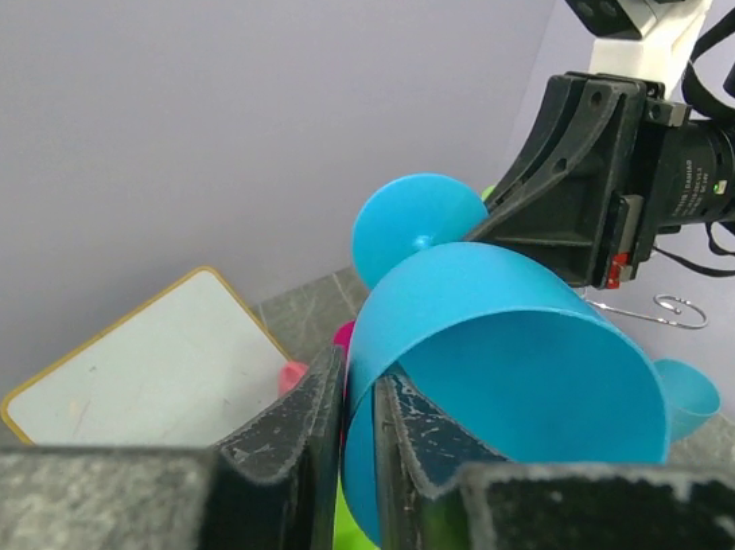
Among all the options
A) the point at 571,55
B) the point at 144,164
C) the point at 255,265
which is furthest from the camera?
the point at 571,55

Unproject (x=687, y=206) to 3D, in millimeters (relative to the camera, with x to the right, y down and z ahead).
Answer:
(164, -35, 271)

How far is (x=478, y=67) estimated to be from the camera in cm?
85.2

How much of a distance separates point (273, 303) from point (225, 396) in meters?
0.24

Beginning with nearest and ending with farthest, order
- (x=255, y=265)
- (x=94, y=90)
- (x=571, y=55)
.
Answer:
(x=94, y=90) < (x=255, y=265) < (x=571, y=55)

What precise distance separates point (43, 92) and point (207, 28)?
17.4 centimetres

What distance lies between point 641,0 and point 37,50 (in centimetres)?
48.7

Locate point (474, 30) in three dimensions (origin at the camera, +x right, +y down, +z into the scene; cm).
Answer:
(16.0, -36.6, 79.8)

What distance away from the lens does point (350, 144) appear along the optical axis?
2.588 feet

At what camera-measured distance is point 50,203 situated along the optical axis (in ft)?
1.83

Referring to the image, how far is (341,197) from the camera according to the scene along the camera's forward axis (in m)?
0.84

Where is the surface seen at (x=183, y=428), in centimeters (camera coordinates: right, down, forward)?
(-21.5, 17.9, 60.6)

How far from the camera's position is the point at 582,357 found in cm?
15.5

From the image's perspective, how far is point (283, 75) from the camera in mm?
648

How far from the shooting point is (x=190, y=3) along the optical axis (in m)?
0.53

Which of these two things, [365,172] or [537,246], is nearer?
[537,246]

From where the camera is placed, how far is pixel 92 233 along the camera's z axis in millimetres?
609

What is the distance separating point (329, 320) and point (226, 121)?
0.35 meters

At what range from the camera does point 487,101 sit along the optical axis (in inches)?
35.93

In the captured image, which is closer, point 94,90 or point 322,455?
point 322,455

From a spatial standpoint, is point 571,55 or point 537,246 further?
point 571,55

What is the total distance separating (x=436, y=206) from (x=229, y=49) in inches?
16.73

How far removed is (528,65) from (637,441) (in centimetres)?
90.4
